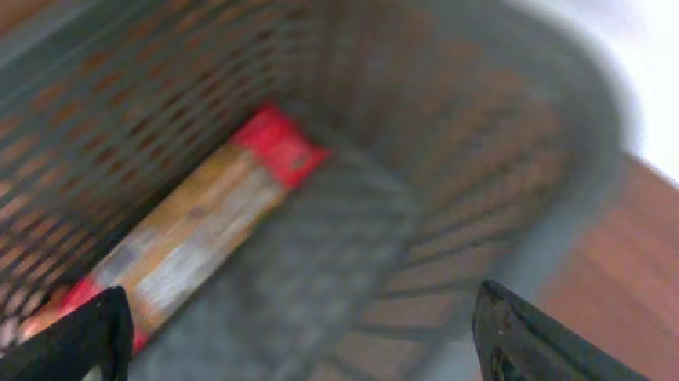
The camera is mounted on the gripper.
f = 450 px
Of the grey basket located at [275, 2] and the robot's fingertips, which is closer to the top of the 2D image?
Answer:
the grey basket located at [275, 2]
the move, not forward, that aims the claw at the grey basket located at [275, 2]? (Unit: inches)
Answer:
1.1 to the left, then 0.7 up
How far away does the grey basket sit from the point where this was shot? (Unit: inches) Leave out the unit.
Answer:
15.2
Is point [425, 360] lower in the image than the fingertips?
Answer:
yes
